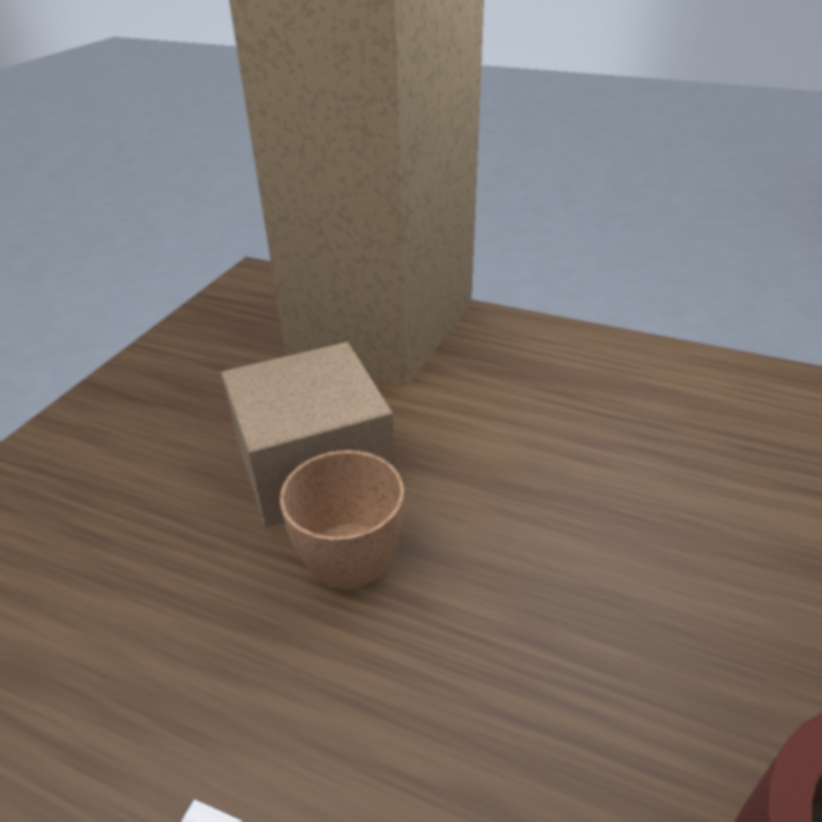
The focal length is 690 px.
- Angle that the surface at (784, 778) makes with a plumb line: 90 deg
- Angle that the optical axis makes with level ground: 39 deg
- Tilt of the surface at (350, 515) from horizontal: 70 deg
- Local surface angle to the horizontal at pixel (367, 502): 76 deg
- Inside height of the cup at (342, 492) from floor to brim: 4 cm
